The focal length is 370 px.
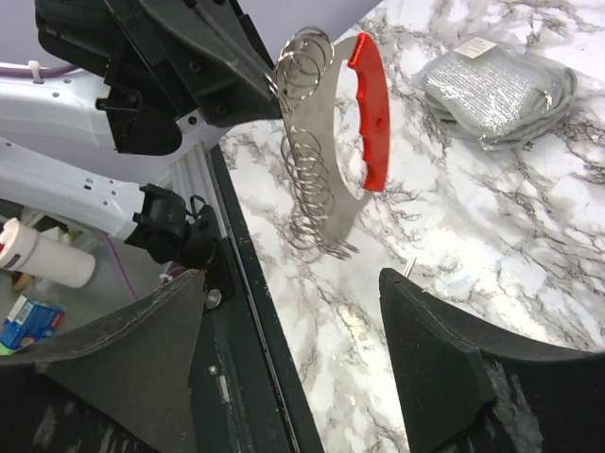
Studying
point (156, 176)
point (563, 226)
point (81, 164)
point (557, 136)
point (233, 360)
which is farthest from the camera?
point (156, 176)

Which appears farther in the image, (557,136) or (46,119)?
(557,136)

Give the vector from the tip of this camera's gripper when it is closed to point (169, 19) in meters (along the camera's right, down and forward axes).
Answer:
(-0.068, -0.134, 0.052)

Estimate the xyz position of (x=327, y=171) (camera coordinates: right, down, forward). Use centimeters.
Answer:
(1.2, -3.1, 20.1)

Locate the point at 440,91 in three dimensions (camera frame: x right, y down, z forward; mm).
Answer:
(154, -157, 421)

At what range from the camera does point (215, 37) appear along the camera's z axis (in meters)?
0.200

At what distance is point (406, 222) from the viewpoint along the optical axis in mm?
440

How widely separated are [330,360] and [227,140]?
48.9 centimetres

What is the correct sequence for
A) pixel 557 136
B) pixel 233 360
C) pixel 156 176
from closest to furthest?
pixel 557 136, pixel 233 360, pixel 156 176

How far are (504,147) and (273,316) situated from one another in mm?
334

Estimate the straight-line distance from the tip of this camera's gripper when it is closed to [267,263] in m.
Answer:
0.384

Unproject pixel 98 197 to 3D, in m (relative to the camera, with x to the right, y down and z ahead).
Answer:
(-0.255, -0.038, 0.456)

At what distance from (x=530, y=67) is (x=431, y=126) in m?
0.128

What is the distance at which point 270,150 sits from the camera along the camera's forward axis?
641 mm

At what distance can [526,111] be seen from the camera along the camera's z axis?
0.365m

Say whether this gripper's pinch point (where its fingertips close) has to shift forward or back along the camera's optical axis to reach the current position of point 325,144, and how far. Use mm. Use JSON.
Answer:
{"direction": "forward", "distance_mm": 44}

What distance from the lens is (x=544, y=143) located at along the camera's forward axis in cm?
39.3

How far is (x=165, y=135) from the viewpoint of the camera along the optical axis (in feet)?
1.168

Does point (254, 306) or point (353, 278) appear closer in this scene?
point (353, 278)

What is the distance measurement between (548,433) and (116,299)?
750 millimetres

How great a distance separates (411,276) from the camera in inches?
16.04

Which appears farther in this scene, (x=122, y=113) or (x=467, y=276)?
(x=467, y=276)

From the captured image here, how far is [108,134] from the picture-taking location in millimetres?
349

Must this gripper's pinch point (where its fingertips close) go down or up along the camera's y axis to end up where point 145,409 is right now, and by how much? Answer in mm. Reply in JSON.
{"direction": "down", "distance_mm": 26}

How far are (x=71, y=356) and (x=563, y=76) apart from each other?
461mm

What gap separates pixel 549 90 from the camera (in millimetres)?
361

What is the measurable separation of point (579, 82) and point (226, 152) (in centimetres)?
55.1
